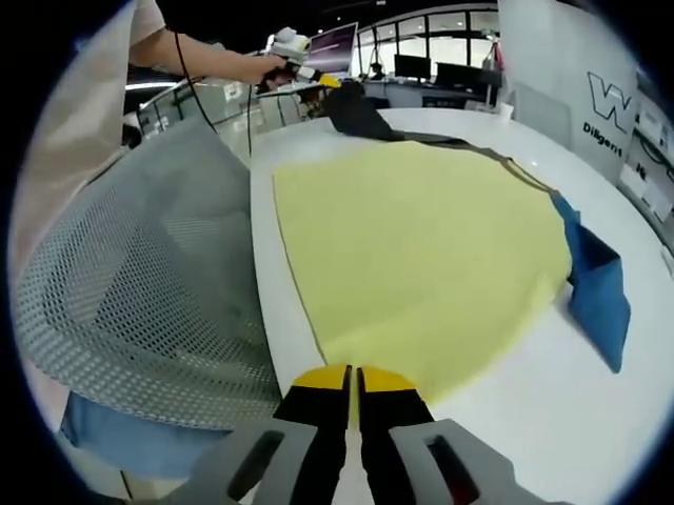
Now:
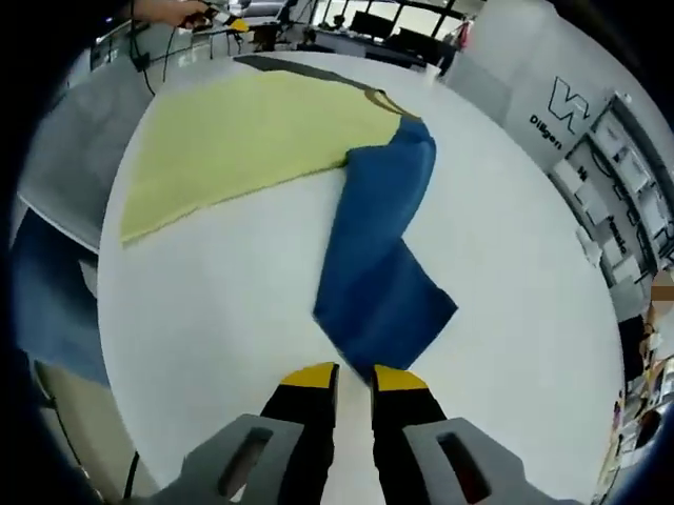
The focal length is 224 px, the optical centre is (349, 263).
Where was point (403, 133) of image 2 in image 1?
[564, 219]
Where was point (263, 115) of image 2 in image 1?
[450, 214]
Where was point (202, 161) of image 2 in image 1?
[433, 298]
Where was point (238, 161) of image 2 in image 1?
[480, 297]
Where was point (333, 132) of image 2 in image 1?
[526, 235]
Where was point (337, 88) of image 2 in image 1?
[478, 162]
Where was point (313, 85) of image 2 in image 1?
[454, 160]
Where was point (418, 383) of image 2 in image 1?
on the gripper
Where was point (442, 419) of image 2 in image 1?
on the gripper
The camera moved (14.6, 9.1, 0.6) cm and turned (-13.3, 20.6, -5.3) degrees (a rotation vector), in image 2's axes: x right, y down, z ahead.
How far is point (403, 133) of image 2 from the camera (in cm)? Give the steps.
In image 1: (564, 219)
Lens distortion: too large to triangulate
Depth by eye ~ 27.3 cm
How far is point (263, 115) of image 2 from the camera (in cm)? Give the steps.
In image 1: (450, 214)
Lens distortion: too large to triangulate
Depth by eye ~ 22.8 cm
